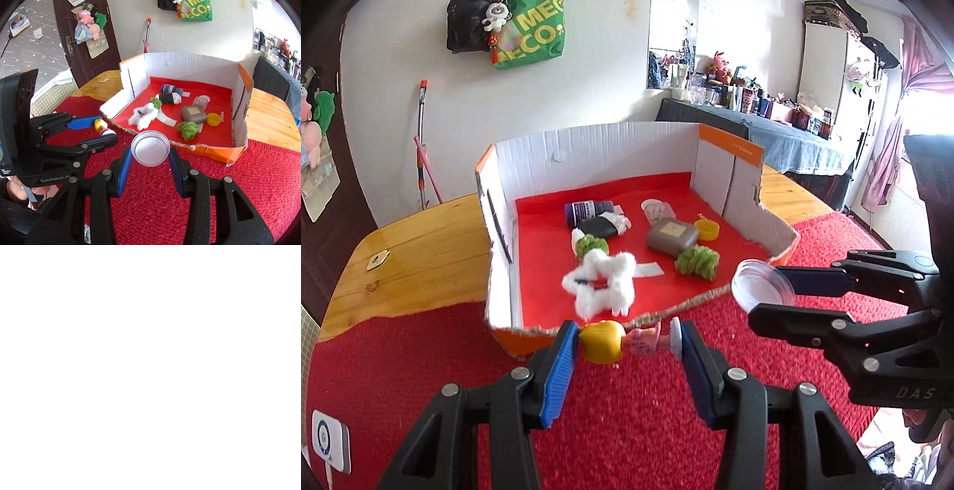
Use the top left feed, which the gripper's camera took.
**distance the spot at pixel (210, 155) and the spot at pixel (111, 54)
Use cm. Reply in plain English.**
Straight-line distance, the spot at pixel (210, 155) to the spot at pixel (111, 54): 170.4 centimetres.

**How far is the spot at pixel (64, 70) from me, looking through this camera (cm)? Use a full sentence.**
The range from the camera to the spot at pixel (64, 70) is 85.1 centimetres.

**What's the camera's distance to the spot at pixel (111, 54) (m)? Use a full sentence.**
The range from the camera to the spot at pixel (111, 54) is 1.392 metres.

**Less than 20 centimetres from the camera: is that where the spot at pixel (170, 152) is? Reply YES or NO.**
YES

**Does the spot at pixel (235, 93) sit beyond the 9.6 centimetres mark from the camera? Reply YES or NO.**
YES

